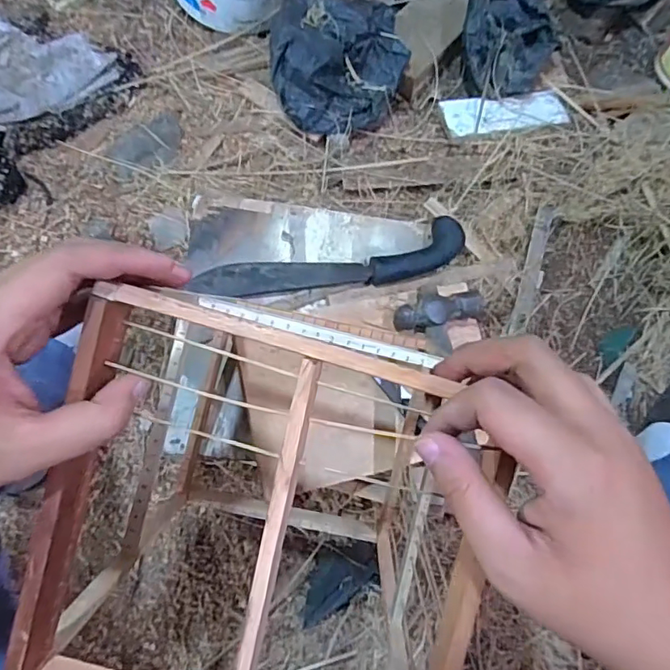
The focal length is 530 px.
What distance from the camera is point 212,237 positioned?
636 millimetres

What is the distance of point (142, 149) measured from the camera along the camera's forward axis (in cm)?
91.0

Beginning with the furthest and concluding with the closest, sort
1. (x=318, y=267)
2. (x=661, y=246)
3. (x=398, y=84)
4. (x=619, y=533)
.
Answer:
(x=398, y=84)
(x=661, y=246)
(x=318, y=267)
(x=619, y=533)

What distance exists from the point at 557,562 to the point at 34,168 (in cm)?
98.0

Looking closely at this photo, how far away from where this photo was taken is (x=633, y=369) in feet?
2.623

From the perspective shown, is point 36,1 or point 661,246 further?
point 36,1

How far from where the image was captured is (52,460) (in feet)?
0.811

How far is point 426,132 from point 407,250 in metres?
0.388

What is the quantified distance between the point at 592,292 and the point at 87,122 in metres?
0.918

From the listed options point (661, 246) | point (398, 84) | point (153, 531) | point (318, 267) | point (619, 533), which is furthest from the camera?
point (398, 84)

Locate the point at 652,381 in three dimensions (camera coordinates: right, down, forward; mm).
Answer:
(493, 71, 810)

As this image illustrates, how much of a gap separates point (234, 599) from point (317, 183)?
0.639 meters

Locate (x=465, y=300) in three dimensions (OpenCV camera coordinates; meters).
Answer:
(0.152, -0.041, 0.614)

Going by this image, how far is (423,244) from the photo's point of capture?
68.8 centimetres

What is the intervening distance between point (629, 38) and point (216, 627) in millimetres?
1258

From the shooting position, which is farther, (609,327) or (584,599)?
(609,327)

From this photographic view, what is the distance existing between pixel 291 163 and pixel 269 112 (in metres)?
0.105

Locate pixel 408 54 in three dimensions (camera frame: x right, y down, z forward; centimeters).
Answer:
(12.9, -49.2, 90.6)

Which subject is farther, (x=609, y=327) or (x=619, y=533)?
(x=609, y=327)

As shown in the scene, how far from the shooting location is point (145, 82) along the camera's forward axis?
966 mm

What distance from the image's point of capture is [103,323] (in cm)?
26.3

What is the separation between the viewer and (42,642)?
0.941ft

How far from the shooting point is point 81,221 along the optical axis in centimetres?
86.7
